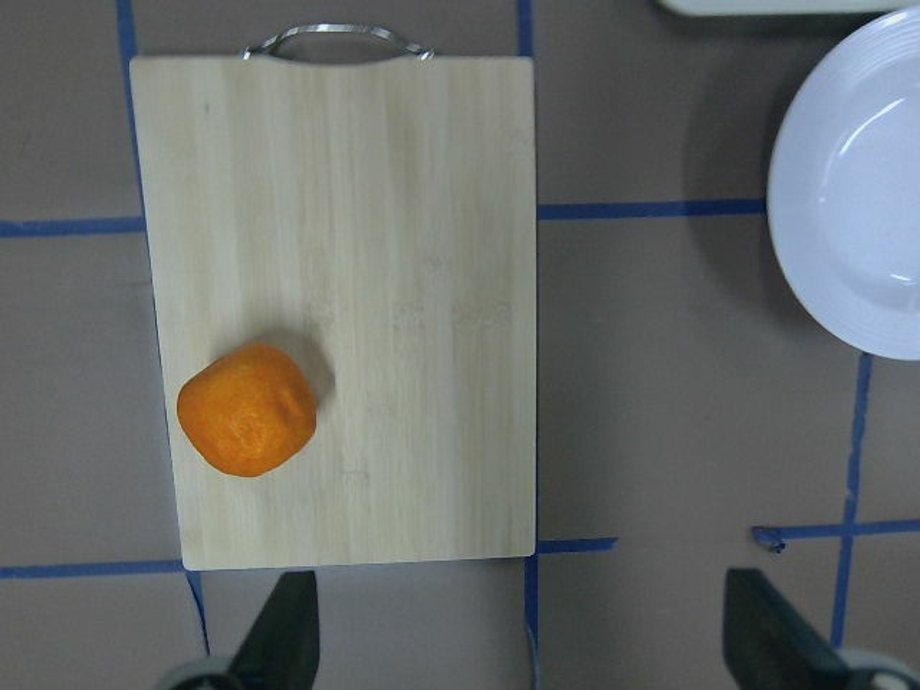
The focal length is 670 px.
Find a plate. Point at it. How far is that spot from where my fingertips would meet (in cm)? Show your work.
Where the fingertips would meet: pixel (515, 586), depth ≈ 16.0 cm
Plate: pixel (844, 166), depth ≈ 38.6 cm
Ahead = object depth − fingertip depth = 38.6 − 16.0 = 22.6 cm
Right of the fingertips ≈ 20.9 cm
Down from the fingertips ≈ -16.3 cm
Straight-line distance = √(ahead² + right² + down²) = √(22.6² + 20.9² + (-16.3)²) = 34.8 cm
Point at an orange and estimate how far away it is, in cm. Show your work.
Location: (247, 408)
Opposite edges: (196, 447), (302, 376)
Size in pixels = √((302 − 196)² + (447 − 376)²) = 128 px
True size ≈ 6.5 cm
Depth = focal length × true size ÷ size in pixels = 670 × 6.5 ÷ 128 = 34.0 cm
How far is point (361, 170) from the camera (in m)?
0.363
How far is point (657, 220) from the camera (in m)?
0.388
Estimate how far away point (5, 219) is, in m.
0.376
